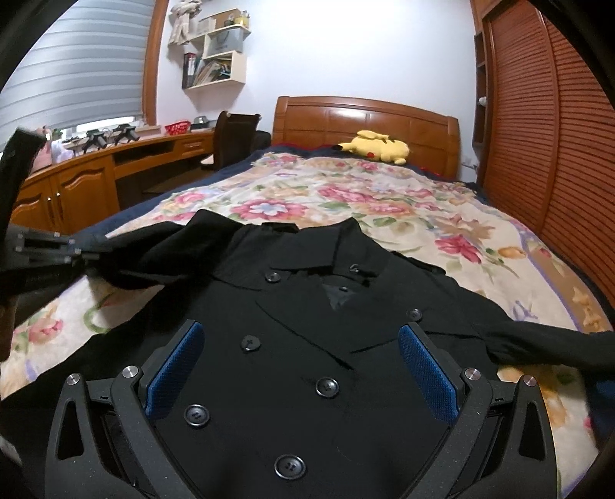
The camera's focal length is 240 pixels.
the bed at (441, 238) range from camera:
21in
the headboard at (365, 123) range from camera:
60in
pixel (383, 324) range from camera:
11in
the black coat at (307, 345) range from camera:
10in
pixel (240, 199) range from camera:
29in
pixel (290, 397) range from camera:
8in
